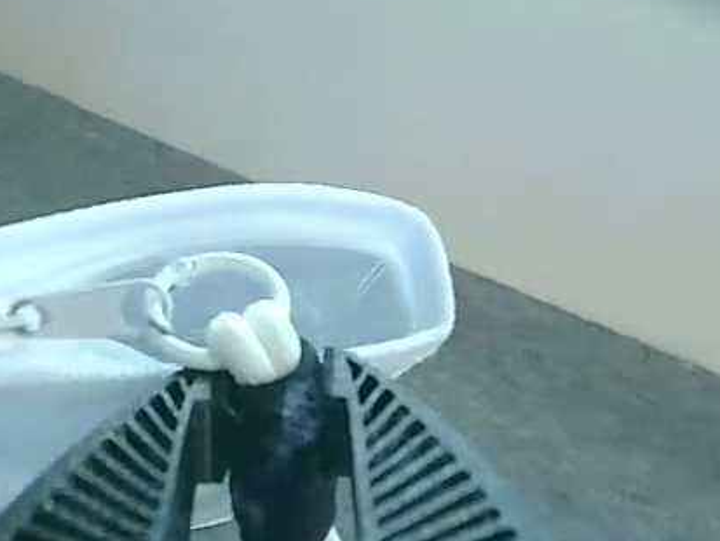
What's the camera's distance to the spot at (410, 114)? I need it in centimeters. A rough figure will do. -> About 48 centimeters.
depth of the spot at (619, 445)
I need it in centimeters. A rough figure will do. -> About 44 centimeters.
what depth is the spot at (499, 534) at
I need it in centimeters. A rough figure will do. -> About 9 centimeters.
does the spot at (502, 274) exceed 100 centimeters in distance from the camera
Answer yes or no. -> No.
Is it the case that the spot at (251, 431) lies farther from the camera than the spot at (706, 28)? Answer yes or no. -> No.
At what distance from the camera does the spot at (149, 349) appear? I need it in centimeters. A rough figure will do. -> About 13 centimeters.
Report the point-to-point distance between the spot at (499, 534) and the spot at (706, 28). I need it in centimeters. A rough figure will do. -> About 41 centimeters.
